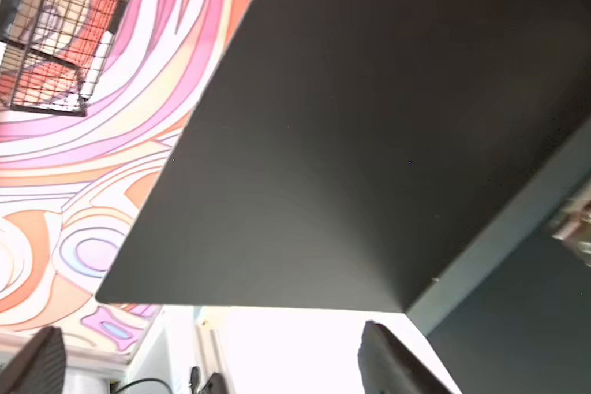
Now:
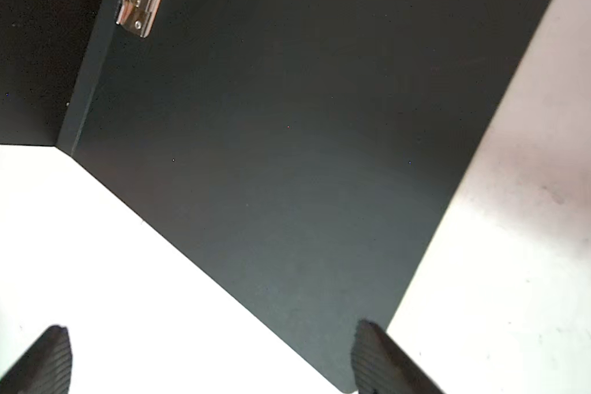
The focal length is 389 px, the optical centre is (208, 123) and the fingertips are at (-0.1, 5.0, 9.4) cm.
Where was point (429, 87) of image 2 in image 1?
out of view
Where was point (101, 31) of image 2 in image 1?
[510, 222]
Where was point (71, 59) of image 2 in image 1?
[462, 234]
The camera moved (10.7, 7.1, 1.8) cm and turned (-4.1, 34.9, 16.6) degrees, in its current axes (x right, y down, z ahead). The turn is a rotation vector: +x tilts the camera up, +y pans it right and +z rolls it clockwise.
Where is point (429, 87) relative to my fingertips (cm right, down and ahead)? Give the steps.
Match in image 1: out of view, so can't triangulate
Depth ≈ 17.0 cm
Right of the camera = (x − centre x) × depth ÷ focal length = (429 − 208) × 17.0 ÷ 389 = 9.7 cm
Down from the camera = (y − centre y) × depth ÷ focal length = (87 − 123) × 17.0 ÷ 389 = -1.6 cm
Offset = (right, down, depth) − fingertips = (9.7, -1.6, 17.0) − (-0.1, 5.0, 9.4) = (9.8, -6.6, 7.6) cm
Between the fingers? no
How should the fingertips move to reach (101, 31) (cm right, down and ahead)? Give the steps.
Match in image 1: (510, 222)
Lens distortion: small
With the camera's turn undone = (510, 222) rotated by (4.1, -34.9, -16.6) degrees = (237, 134)
Shift in x = 237 − 101 = 136 px
Pixels from centre = 237 − 208 = 29 px
Depth = (focal length × move right − pixels from centre × move ahead) ÷ shift = (389 × 10.7 − 29 × 1.8) ÷ 136 = (4162.3 − 52.2) ÷ 136 = 4110.1 ÷ 136 = 30.2 cm
Right of the camera ≈ -8.3 cm
Down from the camera ≈ -6.7 cm
Offset = (right, down, depth) − fingertips = (-8.3, -6.7, 30.2) − (-0.1, 5.0, 9.4) = (-8.2, -11.7, 20.8) cm
Between the fingers? no
